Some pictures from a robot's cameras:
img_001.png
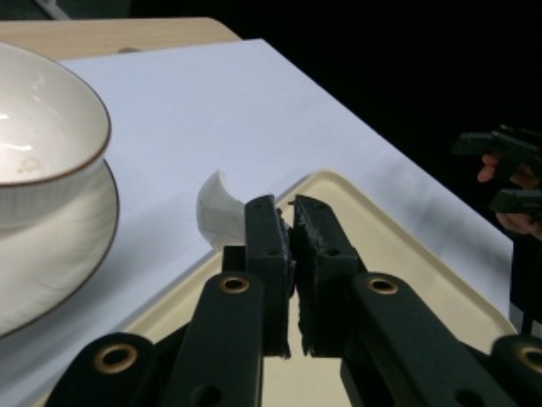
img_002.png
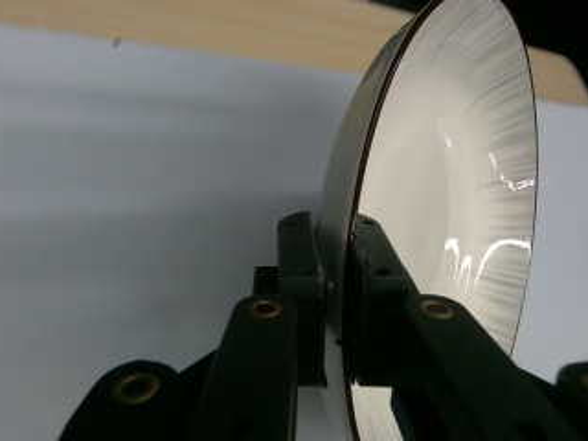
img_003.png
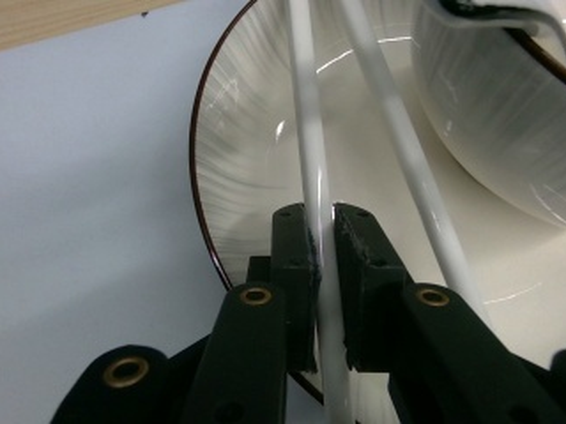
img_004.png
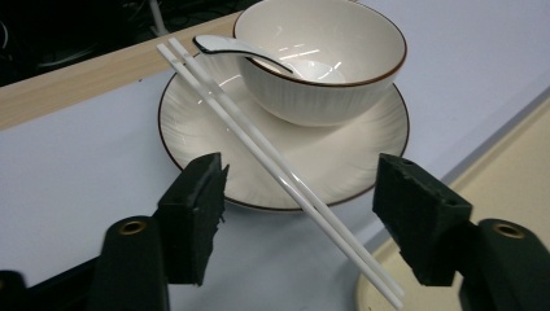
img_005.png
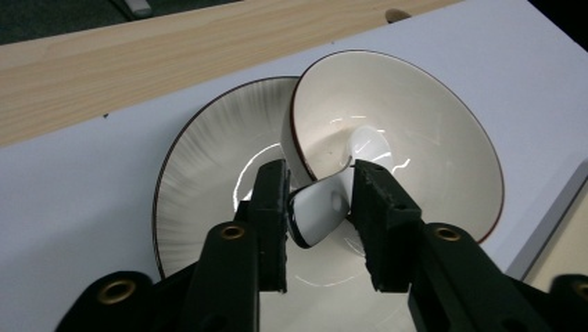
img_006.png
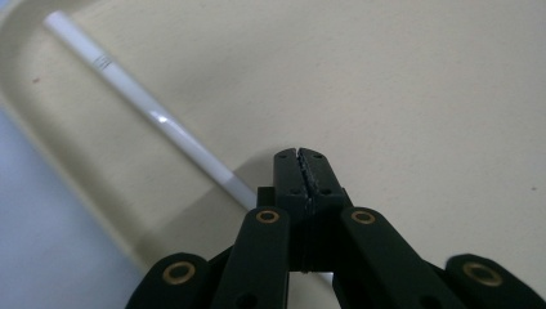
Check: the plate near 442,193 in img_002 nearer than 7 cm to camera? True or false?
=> False.
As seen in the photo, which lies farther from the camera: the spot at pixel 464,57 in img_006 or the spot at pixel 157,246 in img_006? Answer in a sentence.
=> Between the spot at pixel 464,57 in img_006 and the spot at pixel 157,246 in img_006, the more distant from the lens is the spot at pixel 464,57 in img_006.
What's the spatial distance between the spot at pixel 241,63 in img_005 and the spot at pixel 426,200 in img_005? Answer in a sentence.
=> The estimated distance from the spot at pixel 426,200 in img_005 to the spot at pixel 241,63 in img_005 is 18.8 cm.
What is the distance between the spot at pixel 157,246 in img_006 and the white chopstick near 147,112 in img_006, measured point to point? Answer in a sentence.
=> Going straight from the spot at pixel 157,246 in img_006 to the white chopstick near 147,112 in img_006 covers 5.4 cm.
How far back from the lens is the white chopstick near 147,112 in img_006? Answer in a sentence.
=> The camera sees the white chopstick near 147,112 in img_006 at a depth of 11.5 cm.
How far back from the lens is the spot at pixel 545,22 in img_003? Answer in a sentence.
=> Relative to the camera, the spot at pixel 545,22 in img_003 sits at a depth of 6.1 cm.
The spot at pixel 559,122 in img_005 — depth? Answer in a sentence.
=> The z-distance from the camera to the spot at pixel 559,122 in img_005 is 34.0 cm.
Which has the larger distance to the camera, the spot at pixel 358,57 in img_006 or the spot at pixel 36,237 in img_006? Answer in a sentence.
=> Out of the spot at pixel 358,57 in img_006 and the spot at pixel 36,237 in img_006, the one further from the camera is the spot at pixel 358,57 in img_006.
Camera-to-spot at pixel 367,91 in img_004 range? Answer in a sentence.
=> Relative to the camera, the spot at pixel 367,91 in img_004 sits at a depth of 16.4 cm.
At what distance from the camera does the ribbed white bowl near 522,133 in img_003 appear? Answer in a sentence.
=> Judging by eye, the ribbed white bowl near 522,133 in img_003 is 7.7 cm from the camera.
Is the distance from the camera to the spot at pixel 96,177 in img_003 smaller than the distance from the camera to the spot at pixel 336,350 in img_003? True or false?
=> False.
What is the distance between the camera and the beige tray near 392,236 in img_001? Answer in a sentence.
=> The z-distance from the camera to the beige tray near 392,236 in img_001 is 40.9 cm.
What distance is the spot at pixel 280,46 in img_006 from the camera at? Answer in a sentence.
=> Measured from the camera, the spot at pixel 280,46 in img_006 is 13.4 cm away.
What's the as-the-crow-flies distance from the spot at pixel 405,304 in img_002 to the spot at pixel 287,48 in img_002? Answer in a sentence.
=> Measured point to point, the spot at pixel 405,304 in img_002 and the spot at pixel 287,48 in img_002 are 24.2 cm apart.
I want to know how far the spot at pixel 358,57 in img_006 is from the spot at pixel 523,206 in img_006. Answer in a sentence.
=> The distance from the spot at pixel 358,57 in img_006 to the spot at pixel 523,206 in img_006 is 10.6 cm.
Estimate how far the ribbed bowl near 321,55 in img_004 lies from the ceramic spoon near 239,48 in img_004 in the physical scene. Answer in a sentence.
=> Going straight from the ceramic spoon near 239,48 in img_004 to the ribbed bowl near 321,55 in img_004 covers 10.1 cm.
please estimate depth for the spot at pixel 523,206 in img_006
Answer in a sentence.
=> The camera sees the spot at pixel 523,206 in img_006 at a depth of 13.2 cm.
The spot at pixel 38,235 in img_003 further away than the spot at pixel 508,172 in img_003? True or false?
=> True.
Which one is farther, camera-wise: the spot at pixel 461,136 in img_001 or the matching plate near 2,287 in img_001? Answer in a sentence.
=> Between the spot at pixel 461,136 in img_001 and the matching plate near 2,287 in img_001, the greater distance from the camera belongs to the spot at pixel 461,136 in img_001.
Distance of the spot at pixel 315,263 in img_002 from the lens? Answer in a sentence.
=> From the lens, the spot at pixel 315,263 in img_002 is about 8.3 cm away.
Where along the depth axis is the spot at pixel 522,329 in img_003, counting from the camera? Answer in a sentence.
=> Relative to the camera, the spot at pixel 522,329 in img_003 sits at a depth of 11.5 cm.
